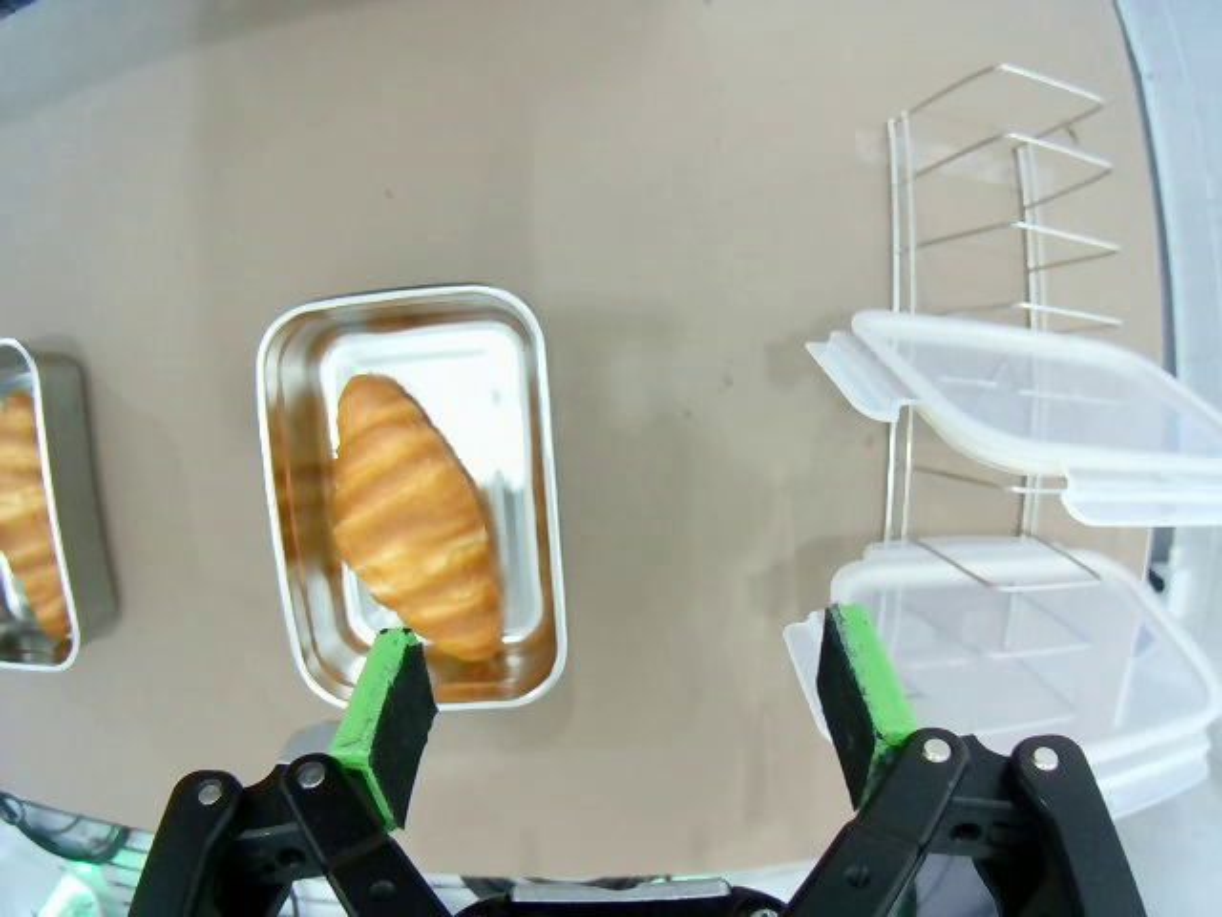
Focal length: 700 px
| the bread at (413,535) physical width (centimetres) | 6.9 |
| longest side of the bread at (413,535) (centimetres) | 14.0 |
